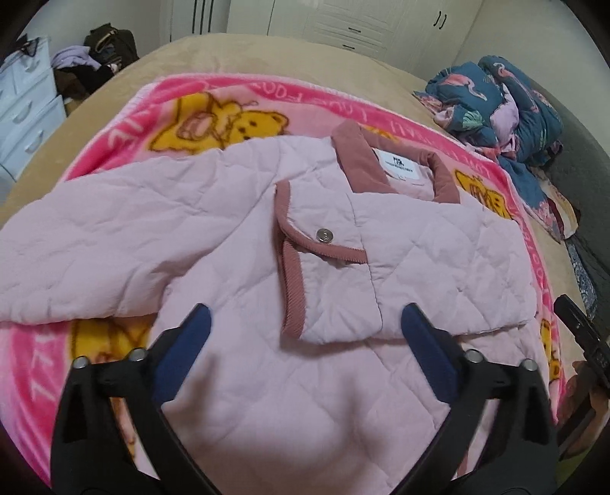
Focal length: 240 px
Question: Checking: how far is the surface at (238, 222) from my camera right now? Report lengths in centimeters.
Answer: 21.0 cm

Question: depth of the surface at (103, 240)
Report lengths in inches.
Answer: 6.1 in

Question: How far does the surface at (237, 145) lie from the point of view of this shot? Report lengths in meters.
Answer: 0.267 m

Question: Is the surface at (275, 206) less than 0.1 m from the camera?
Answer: no

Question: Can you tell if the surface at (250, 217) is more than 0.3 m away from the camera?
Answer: no

